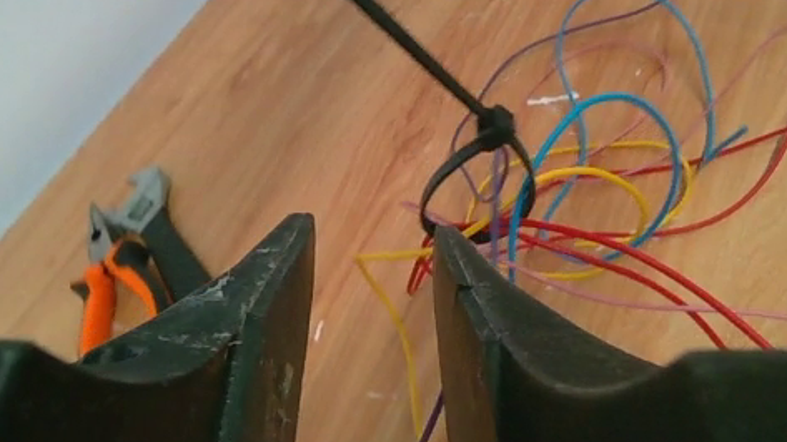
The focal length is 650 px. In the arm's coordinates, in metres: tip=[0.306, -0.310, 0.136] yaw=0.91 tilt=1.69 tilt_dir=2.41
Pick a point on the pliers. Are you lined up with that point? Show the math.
Pliers: pixel (120, 256)
Spot straight below the gripper: (544, 437)
Error right in the image ≈ -0.218 m
Error up in the image ≈ 0.135 m
Image right, in the arm's axes = (cos(yaw), sin(yaw)) = (cos(0.91), sin(0.91)) = (0.614, 0.790)
Image up, in the arm's axes = (-sin(yaw), cos(yaw)) = (-0.790, 0.614)
Move = error right · image right + error up · image up = -0.218 · (0.614, 0.790) + 0.135 · (-0.790, 0.614) = (-0.241, -0.089) m
Target = tip + move = (0.306, -0.310) + (-0.241, -0.089) = (0.065, -0.399) m
Distance to move = √((-0.241)² + (-0.089)²) = 0.257 m
Lined up (within 0.02 m)? 0.257 ≥ 0.02, so no
